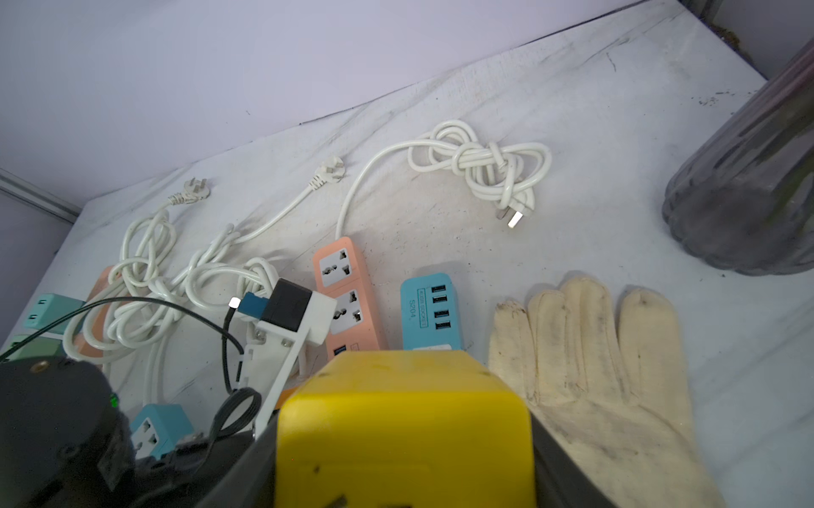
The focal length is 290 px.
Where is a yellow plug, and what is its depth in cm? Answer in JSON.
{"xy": [405, 431], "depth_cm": 6.8}
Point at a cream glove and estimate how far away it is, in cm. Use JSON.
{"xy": [594, 374], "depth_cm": 21.3}
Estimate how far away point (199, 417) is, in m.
0.306
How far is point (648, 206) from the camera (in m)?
0.268
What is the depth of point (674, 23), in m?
0.358
